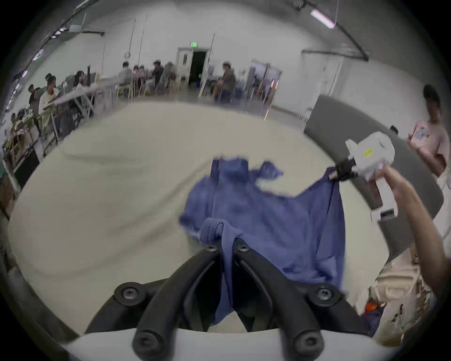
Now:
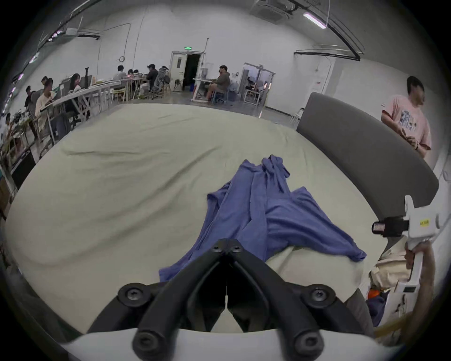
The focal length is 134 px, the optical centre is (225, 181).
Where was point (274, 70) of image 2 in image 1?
[282, 69]
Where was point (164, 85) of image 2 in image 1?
[170, 81]
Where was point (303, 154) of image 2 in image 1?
[310, 159]
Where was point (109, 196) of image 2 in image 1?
[112, 205]
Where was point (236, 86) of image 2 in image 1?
[242, 84]
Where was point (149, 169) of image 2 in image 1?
[152, 176]
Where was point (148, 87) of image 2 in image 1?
[153, 83]
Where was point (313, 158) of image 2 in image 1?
[319, 164]
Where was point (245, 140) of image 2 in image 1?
[251, 144]
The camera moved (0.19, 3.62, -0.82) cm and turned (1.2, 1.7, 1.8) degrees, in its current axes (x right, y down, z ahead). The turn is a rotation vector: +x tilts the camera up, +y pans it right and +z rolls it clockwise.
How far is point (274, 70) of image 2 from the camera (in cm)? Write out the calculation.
Same point in image 1: (282, 69)
Lens distortion: too large to triangulate
Estimated depth ≈ 502.8 cm
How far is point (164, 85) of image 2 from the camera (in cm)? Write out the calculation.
Same point in image 1: (170, 81)
Lens distortion: too large to triangulate
Estimated depth ≈ 363.7 cm
